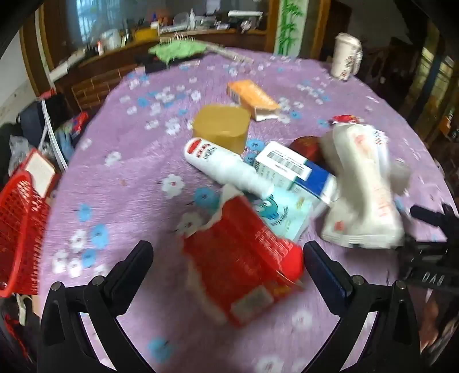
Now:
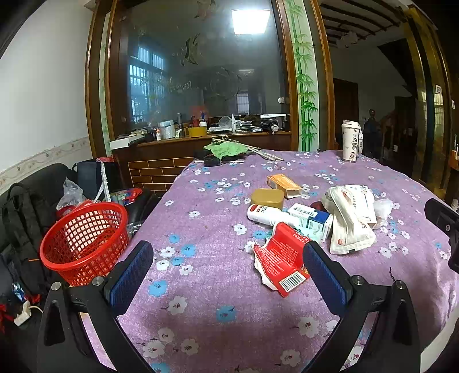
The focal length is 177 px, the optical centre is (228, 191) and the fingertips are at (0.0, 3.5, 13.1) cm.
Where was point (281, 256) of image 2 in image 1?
[236, 253]
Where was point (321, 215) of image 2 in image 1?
[316, 177]
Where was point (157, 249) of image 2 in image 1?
[67, 238]
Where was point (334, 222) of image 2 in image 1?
[337, 194]
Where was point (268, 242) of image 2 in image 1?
[214, 222]
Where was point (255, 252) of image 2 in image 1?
[191, 246]
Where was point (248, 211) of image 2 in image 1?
[186, 151]
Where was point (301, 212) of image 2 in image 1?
[281, 165]
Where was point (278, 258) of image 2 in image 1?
[231, 256]
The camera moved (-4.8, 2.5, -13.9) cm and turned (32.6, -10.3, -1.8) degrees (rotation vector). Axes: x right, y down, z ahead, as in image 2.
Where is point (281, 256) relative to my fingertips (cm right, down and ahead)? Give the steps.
Same point in image 1: (236, 253)
Lens distortion: small
With the camera's turn undone = (236, 253) rotated by (-32.6, 10.3, 1.8) degrees = (278, 424)
Shift in y = 424 − 256 = 168 px
Pixels from centre = 424 − 191 = 233 px
Depth = (focal length × move down − pixels from centre × move ahead) / shift = (177 × 2.5 − 233 × (-13.9)) / 168 = (442.5 − (-3238.7)) / 168 = 3681.2 / 168 = 21.9 cm
Right of the camera ≈ 7.2 cm
Down from the camera ≈ 8.9 cm
Offset = (right, down, depth) − fingertips = (7.2, 8.9, 21.9) − (0.0, 3.5, 13.1) = (7.2, 5.4, 8.8) cm
Would the fingertips close on that exact spot? no
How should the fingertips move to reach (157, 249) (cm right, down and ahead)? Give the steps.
Same point in image 1: (67, 238)
Lens distortion: significant, but it mostly cancels in the depth
With the camera's turn undone = (67, 238) rotated by (-32.6, 10.3, 1.8) degrees = (70, 354)
Shift in y = 354 − 249 = 105 px
Pixels from centre = 354 − 191 = 163 px
Depth = (focal length × move down − pixels from centre × move ahead) / shift = (177 × 2.5 − 163 × (-13.9)) / 105 = (442.5 − (-2265.7)) / 105 = 2708.2 / 105 = 25.8 cm
Right of the camera ≈ -11.5 cm
Down from the camera ≈ 9.5 cm
Offset = (right, down, depth) − fingertips = (-11.5, 9.5, 25.8) − (0.0, 3.5, 13.1) = (-11.5, 6.0, 12.7) cm
Would the fingertips close on that exact spot? no
